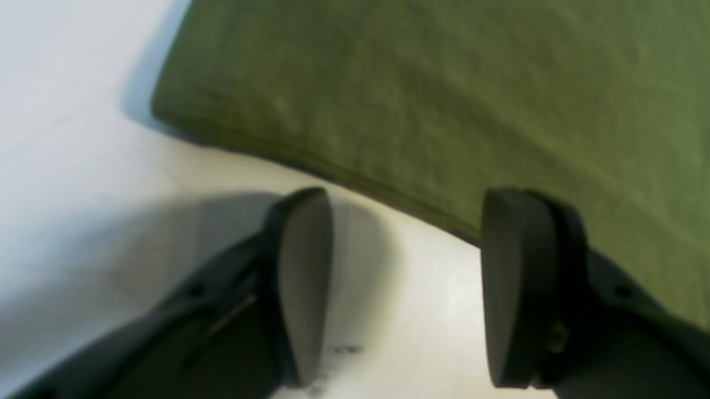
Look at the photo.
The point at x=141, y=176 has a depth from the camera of 4.2 in.
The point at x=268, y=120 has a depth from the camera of 4.6 in.
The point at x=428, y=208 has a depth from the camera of 5.1 in.
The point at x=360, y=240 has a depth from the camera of 4.8 in.
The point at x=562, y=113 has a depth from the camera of 6.2 in.
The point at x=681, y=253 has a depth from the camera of 6.8 in.
